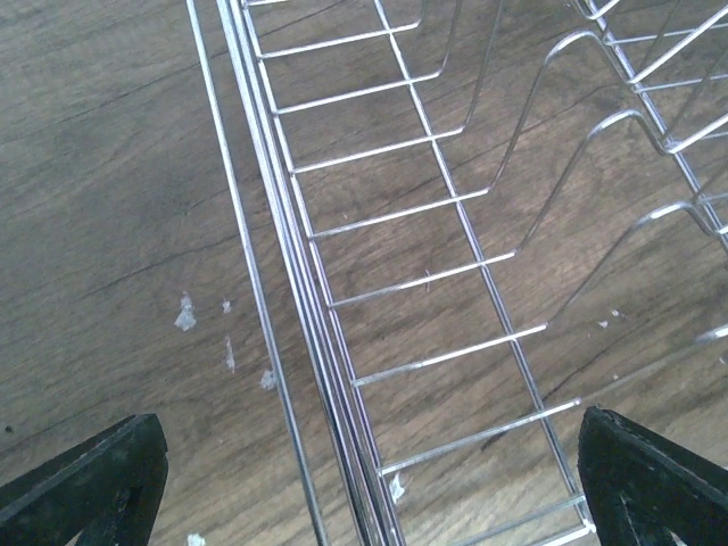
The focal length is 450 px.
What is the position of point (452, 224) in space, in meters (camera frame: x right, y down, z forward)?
(0.040, -0.025, 0.213)

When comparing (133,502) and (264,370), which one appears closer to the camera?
(133,502)

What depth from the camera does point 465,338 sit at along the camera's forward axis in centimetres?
19.6

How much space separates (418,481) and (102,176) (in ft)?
0.63

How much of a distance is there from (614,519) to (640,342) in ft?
0.48

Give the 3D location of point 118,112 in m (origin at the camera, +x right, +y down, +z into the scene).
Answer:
(-0.122, -0.081, 0.216)

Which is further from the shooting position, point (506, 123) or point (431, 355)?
point (506, 123)

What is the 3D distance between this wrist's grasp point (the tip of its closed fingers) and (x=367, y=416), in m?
0.09

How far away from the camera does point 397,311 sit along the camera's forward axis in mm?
197

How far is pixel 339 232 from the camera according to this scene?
0.21m

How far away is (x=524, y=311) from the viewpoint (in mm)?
202

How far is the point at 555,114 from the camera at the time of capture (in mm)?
238

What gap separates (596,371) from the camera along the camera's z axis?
0.643ft

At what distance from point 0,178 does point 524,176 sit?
24.7cm

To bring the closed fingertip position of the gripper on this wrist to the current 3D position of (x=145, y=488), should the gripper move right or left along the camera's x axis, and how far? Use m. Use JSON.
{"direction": "left", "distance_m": 0.045}

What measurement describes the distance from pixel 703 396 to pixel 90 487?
0.23m

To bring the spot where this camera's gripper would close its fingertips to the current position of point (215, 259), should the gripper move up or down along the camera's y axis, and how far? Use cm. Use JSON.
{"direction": "up", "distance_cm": 4.2}

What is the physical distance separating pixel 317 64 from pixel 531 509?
0.23 m

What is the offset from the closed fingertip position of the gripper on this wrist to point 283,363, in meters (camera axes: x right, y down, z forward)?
(-0.036, 0.001, 0.091)

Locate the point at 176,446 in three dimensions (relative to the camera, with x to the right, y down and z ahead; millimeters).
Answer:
(-75, 66, 172)

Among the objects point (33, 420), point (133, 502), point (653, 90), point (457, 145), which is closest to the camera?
point (133, 502)

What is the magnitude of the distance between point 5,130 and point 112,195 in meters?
0.06

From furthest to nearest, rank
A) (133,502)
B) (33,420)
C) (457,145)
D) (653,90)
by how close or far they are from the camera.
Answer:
(653,90) → (457,145) → (33,420) → (133,502)

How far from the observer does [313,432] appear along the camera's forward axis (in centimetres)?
17.8

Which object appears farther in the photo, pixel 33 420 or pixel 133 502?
pixel 33 420

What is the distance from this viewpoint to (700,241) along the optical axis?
0.22 m

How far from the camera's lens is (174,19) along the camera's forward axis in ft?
0.78
